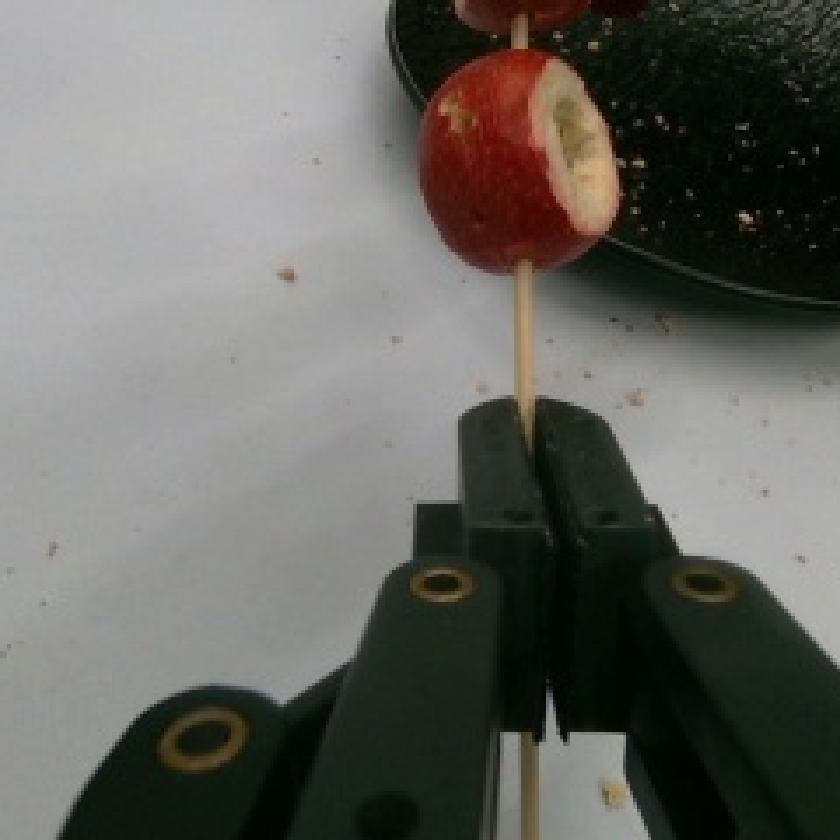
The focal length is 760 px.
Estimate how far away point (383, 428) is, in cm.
16.4
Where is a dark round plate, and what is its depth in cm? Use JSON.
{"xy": [831, 190], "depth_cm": 23.3}
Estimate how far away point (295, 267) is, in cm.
18.8
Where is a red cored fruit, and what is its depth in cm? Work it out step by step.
Pixel: (523, 197)
Opposite edges: (468, 69), (564, 260)
Size in pixels = sqrt((564 - 468)^2 + (260 - 69)^2) = 214 px
Actual size ≈ 2.4 cm
Distance = focal length * actual size / size in pixels = 760 * 2.4 / 214 = 8.5 cm
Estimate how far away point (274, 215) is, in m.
0.199
